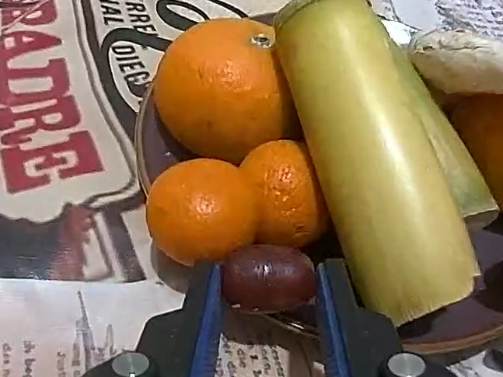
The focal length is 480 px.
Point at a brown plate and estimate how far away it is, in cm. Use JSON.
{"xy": [467, 323], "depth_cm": 14.1}
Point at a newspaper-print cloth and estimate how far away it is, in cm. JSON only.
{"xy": [24, 89], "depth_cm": 19.2}
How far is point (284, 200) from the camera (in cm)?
14.7
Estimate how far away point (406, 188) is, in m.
0.129
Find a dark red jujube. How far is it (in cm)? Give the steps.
Pixel: (269, 273)
Endpoints: (268, 245), (268, 313)
Size in pixels = 313 - 245 = 68 px
Physical size ≈ 1.8 cm
Distance = focal length * physical size / size in pixels = 480 * 1.8 / 68 = 12.7 cm
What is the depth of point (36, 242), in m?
0.143
